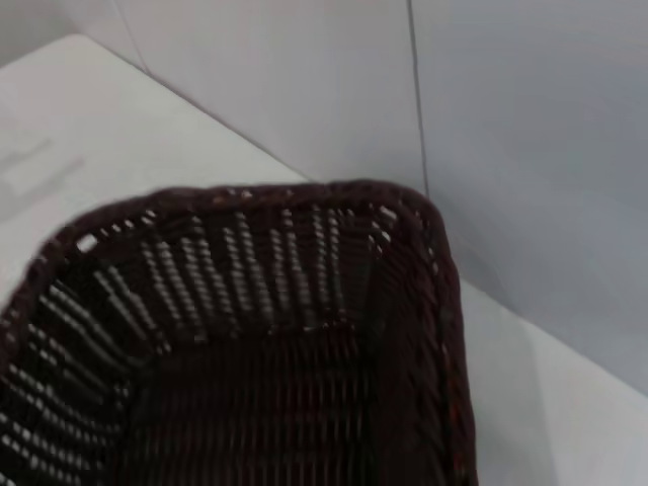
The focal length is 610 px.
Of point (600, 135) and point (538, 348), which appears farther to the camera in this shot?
point (538, 348)

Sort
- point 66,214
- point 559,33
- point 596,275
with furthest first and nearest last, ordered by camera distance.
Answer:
point 66,214 → point 596,275 → point 559,33

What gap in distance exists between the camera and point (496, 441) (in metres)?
0.379

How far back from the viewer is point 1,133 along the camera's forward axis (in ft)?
2.321

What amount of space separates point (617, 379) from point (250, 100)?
36.0 centimetres

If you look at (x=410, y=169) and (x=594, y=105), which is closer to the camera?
(x=594, y=105)

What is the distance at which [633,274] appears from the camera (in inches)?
13.03

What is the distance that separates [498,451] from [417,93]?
0.221 m

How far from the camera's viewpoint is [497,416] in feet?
1.279

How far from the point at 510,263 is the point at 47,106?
1.913 ft

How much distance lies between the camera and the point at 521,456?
37.5 centimetres

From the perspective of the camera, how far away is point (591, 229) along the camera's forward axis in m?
0.330

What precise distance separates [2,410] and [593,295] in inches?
13.66

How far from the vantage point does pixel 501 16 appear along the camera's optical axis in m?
0.281

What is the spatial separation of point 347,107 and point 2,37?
2.713 feet

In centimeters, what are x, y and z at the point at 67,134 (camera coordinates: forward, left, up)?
(67.7, 28.8, 12.1)

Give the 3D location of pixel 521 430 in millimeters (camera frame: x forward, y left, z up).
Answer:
(382, -118, -115)

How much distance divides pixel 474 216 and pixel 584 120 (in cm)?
12.2

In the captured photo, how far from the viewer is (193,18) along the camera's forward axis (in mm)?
513

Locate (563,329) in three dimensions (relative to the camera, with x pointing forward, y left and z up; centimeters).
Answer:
(41.2, -15.5, -5.7)

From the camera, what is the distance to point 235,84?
1.766 ft

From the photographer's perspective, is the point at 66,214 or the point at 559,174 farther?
the point at 66,214

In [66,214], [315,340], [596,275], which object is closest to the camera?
[596,275]
